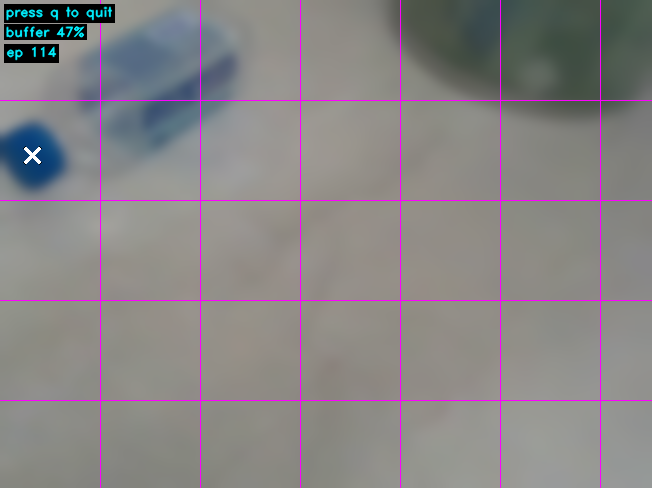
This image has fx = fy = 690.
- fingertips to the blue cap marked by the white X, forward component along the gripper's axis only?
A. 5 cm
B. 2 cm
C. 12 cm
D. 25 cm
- D
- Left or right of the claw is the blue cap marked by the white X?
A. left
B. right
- A
